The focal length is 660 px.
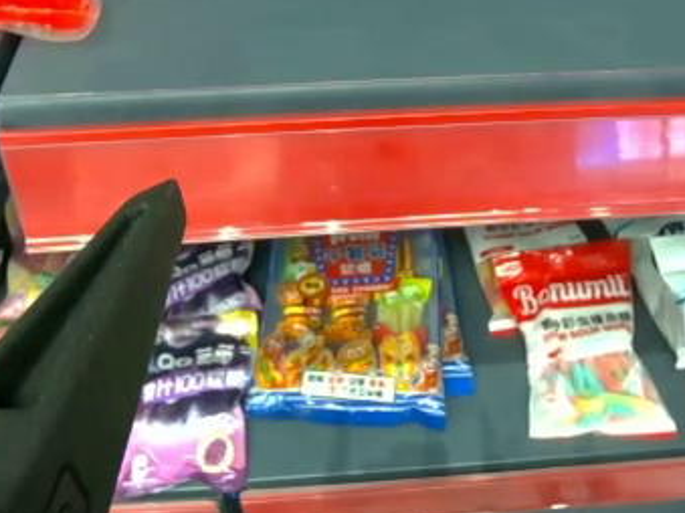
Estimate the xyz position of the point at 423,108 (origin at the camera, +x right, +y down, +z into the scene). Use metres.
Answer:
(0.027, -0.048, 0.211)

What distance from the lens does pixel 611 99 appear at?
0.689 ft

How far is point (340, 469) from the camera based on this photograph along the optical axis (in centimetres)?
38.0

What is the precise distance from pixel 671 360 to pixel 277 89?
12.39 inches

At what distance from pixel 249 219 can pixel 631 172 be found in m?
0.130

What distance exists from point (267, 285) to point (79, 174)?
0.308m

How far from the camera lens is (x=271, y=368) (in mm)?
482

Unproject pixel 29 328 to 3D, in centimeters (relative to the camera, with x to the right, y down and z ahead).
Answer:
(-4.0, 0.9, 8.9)

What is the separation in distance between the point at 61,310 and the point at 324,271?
429 millimetres

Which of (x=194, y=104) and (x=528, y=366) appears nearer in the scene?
(x=194, y=104)

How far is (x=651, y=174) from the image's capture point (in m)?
0.215

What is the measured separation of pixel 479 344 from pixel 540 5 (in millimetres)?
243

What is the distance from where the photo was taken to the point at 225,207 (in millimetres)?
222

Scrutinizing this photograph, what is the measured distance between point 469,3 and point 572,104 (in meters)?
0.060

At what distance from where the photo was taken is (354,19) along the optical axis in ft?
0.772

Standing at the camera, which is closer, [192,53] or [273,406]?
[192,53]

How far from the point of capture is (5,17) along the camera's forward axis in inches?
9.04

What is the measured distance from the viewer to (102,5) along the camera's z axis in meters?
0.248

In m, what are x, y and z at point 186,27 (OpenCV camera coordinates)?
(-0.055, -0.082, 0.237)

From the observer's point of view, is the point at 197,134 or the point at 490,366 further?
the point at 490,366

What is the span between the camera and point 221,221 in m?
0.224
